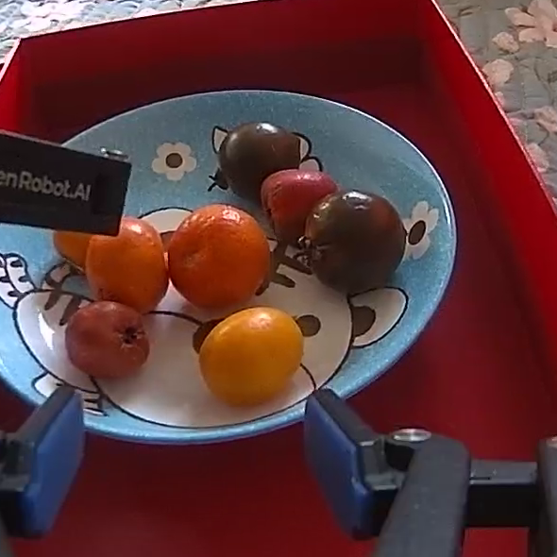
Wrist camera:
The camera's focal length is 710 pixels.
width across the reddish fruit at (106,337) (inches): 1.2
distance camera to the blue plate (inches): 11.7
distance between the orange fruit at (216,252) and the reddish fruit at (106,337) (inches): 2.1
